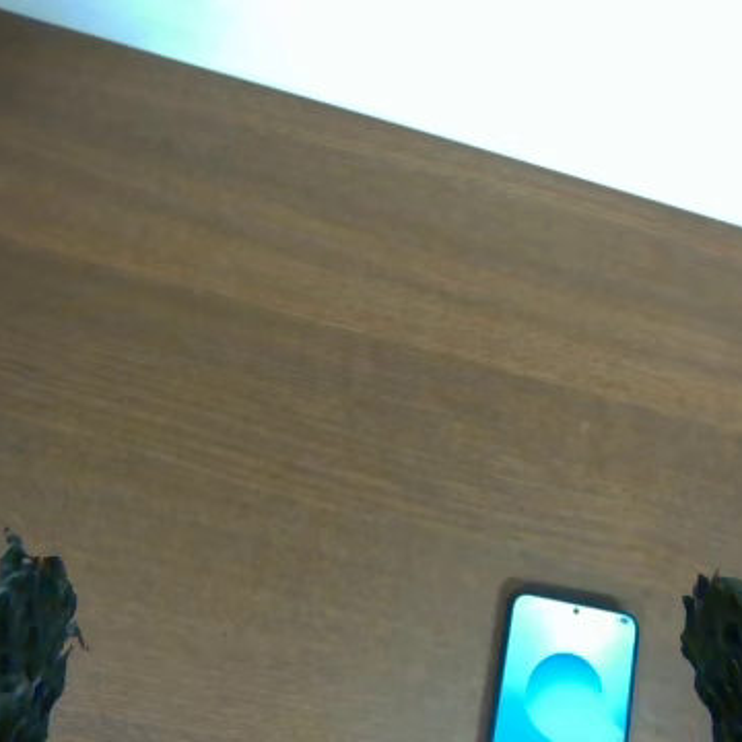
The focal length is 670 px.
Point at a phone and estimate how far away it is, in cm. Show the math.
Pixel: (563, 683)
Opposite edges: (497, 662), (632, 676)
Apparent span = √((632 - 497)² + (676 - 662)²) = 136 px
Actual span ≈ 7.7 cm
Depth = focal length · actual span / apparent span = 670 · 7.7 / 136 = 37.9 cm
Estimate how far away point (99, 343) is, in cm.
38.4
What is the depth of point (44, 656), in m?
0.089
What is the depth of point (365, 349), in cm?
40.7
